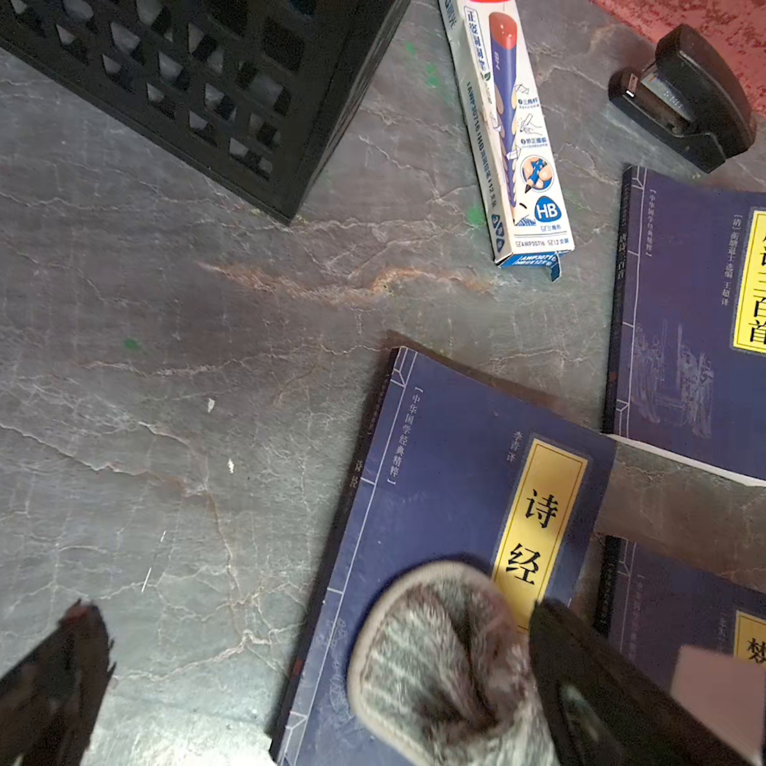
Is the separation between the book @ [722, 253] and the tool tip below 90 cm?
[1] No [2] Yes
[2]
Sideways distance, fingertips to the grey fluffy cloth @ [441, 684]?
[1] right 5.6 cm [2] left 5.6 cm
[1]
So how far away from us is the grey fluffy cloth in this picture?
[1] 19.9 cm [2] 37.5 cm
[1]
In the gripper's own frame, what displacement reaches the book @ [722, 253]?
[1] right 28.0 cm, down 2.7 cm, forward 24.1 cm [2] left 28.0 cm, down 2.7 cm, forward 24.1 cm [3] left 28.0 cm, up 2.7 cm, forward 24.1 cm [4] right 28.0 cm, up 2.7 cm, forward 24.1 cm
[4]
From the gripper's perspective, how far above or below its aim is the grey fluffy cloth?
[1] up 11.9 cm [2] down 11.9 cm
[2]
